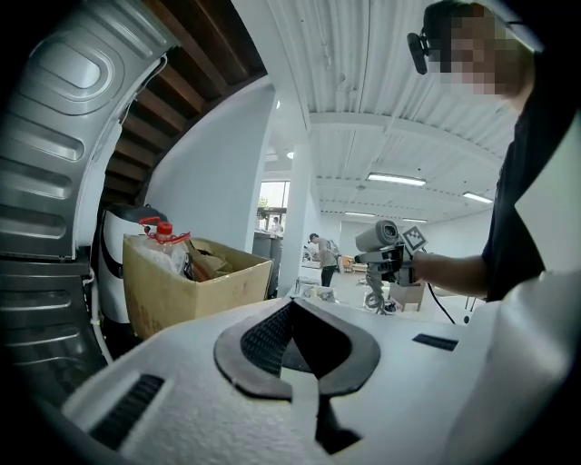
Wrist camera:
The image puts the surface at (x=172, y=214) at a depth of 111.7 centimetres.
The image puts the surface at (x=196, y=202) at a depth of 102.6 centimetres.
The image puts the surface at (x=297, y=274) at a depth of 164.2 centimetres.
The image puts the surface at (x=376, y=164) at a depth of 234.3 centimetres.
The image puts the surface at (x=216, y=208) at a depth of 96.1 centimetres.
The image puts the surface at (x=219, y=142) at a depth of 104.6 centimetres.
Seen from the camera, the surface at (x=331, y=183) lies at a depth of 333.6 centimetres.
The real-world distance between the surface at (x=196, y=202) and the surface at (x=297, y=274) is approximately 133.6 centimetres.
